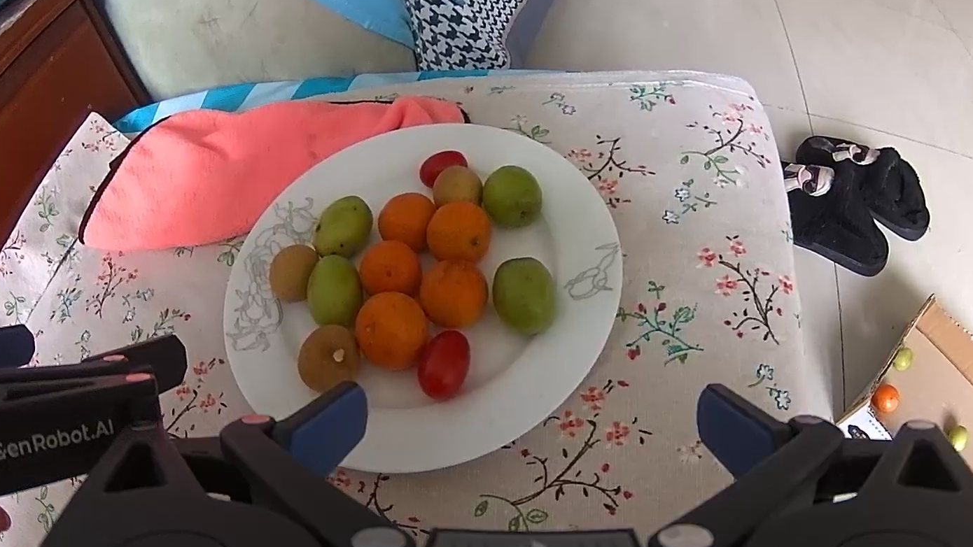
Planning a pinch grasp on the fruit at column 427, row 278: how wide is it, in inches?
~1.2 inches
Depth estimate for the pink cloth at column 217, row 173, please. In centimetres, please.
~29.3 centimetres
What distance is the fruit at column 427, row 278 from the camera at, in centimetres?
~22.9 centimetres
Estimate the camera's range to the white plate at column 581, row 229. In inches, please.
~10.2 inches
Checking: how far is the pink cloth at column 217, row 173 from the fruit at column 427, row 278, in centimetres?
~18.4 centimetres
